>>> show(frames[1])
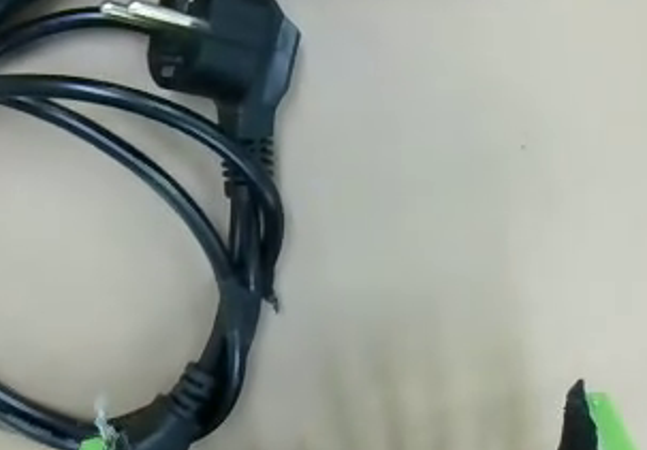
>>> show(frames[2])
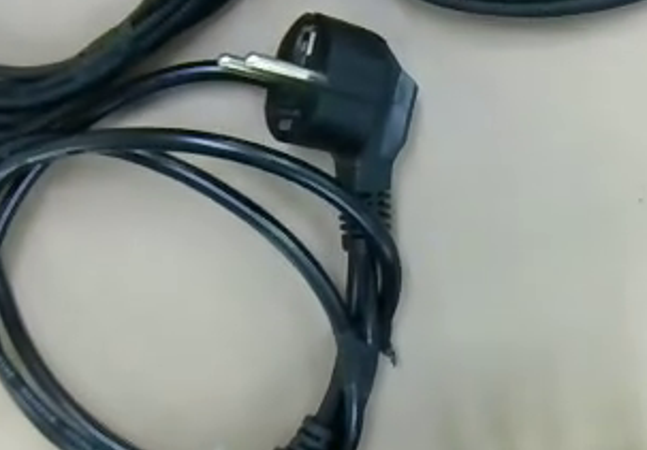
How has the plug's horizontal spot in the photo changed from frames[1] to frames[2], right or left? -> right
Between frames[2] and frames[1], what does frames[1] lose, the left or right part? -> left
